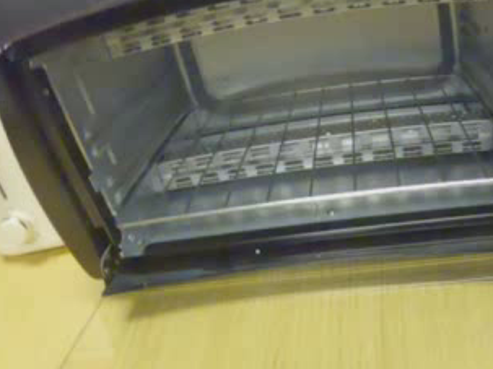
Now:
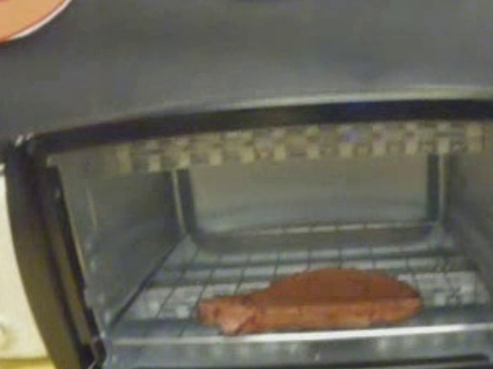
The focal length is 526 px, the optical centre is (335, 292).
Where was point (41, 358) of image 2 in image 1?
[61, 248]
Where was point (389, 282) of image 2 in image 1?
[404, 132]
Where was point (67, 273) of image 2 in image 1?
[70, 165]
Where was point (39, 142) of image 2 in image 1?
[18, 48]
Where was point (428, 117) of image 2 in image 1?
out of view
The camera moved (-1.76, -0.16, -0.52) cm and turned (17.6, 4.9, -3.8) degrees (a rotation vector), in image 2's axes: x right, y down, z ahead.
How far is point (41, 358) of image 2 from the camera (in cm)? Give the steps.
In image 1: (61, 248)
Lens distortion: too large to triangulate
Depth ≈ 37.3 cm
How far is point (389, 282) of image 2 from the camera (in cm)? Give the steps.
In image 1: (404, 132)
Lens distortion: too large to triangulate
Depth ≈ 31.9 cm
